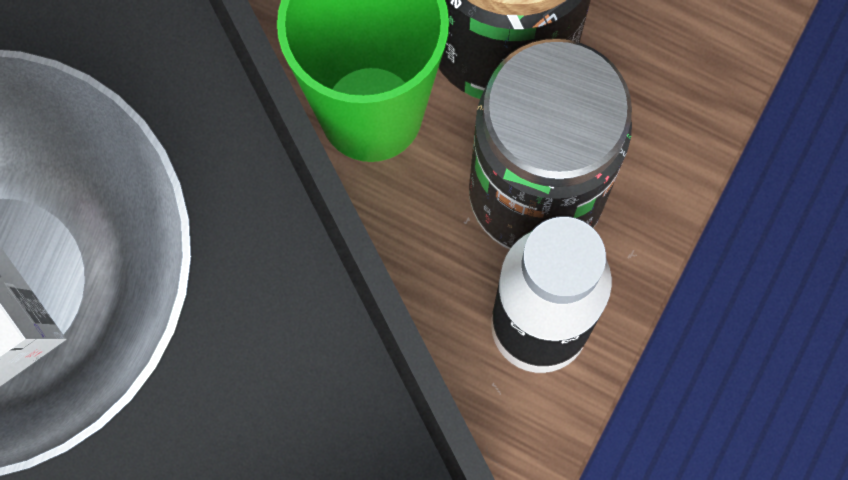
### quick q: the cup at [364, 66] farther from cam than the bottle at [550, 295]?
Yes

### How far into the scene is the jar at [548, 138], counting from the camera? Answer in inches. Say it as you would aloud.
Twenty-two inches

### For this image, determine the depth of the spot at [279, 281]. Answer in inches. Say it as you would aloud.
Twenty-six inches

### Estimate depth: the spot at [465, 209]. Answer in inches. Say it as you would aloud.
Twenty-seven inches

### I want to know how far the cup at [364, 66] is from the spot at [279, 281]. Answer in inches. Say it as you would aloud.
Four inches

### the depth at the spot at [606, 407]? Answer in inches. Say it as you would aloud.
Twenty-six inches

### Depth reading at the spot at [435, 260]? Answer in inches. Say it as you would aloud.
Twenty-seven inches

